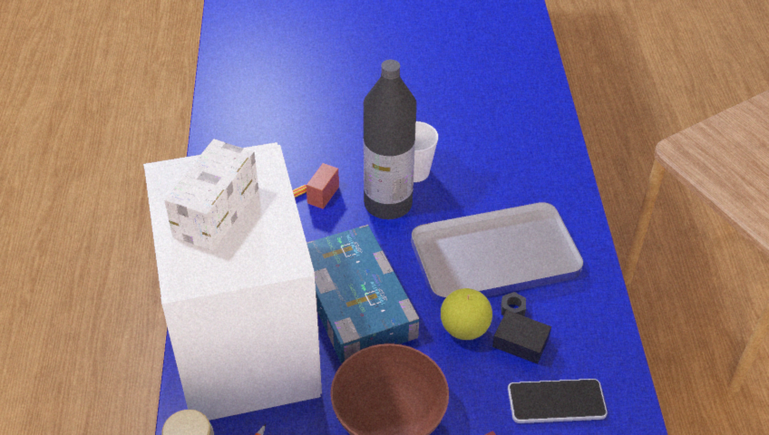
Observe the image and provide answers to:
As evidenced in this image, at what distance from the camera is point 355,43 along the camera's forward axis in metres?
2.125

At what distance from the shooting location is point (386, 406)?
1.509 m

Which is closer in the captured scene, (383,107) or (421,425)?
(421,425)

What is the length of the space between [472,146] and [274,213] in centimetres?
62.6

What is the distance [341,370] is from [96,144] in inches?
65.50

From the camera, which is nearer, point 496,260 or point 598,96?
point 496,260

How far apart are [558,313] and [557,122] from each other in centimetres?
47.1

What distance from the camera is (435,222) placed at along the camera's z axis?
5.727ft

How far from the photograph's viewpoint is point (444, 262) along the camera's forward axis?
1.706 meters

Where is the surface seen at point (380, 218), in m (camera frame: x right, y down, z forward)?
(-0.007, 0.002, 1.778)

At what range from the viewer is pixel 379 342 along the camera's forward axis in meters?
1.565

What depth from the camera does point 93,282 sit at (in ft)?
8.346

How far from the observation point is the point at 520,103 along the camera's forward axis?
199.6 cm

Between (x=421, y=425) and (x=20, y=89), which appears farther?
(x=20, y=89)

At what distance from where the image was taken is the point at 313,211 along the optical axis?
1.788 meters

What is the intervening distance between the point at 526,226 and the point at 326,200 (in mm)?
359

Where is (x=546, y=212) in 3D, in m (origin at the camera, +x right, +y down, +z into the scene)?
(0.290, -0.009, 1.789)
